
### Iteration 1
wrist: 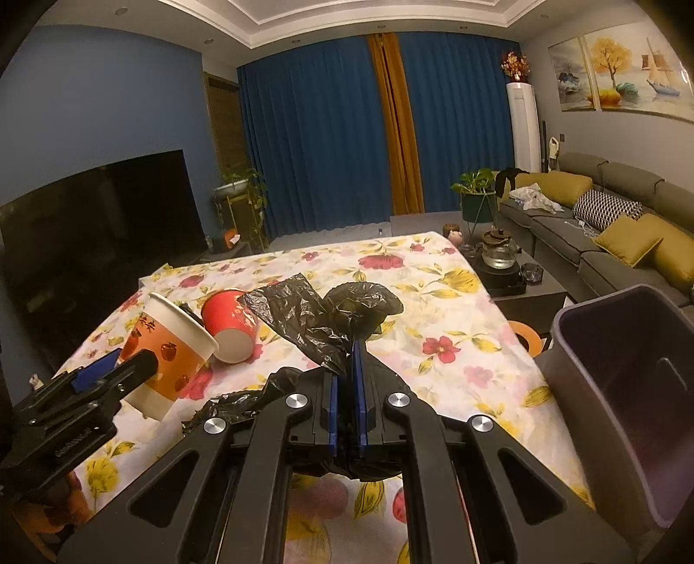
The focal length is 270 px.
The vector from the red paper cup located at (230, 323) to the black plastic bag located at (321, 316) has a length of 0.6 ft.

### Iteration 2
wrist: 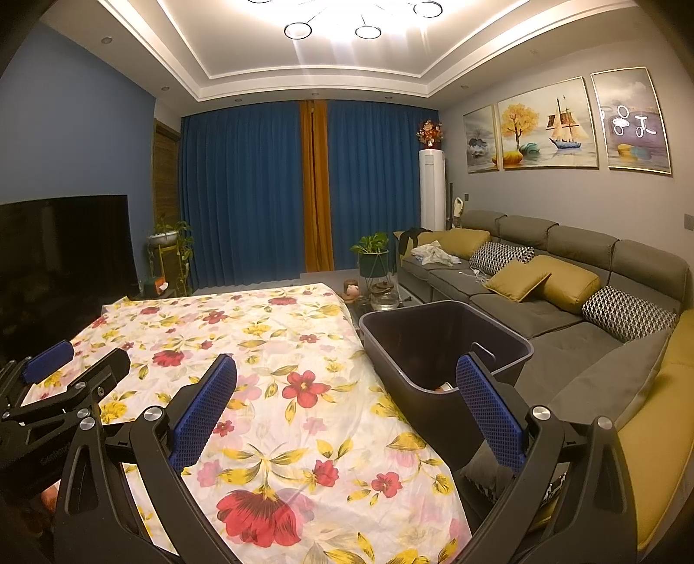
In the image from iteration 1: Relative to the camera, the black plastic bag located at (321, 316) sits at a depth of 0.4 ft.
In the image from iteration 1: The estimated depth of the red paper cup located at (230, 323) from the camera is 0.9 ft.
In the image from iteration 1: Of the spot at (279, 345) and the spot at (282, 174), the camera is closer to the spot at (279, 345).
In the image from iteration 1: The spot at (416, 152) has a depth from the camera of 9.2 ft.
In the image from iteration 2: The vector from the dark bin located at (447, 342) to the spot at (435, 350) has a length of 0.1 ft.
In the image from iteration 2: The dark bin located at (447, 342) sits 1.7 ft from the camera.
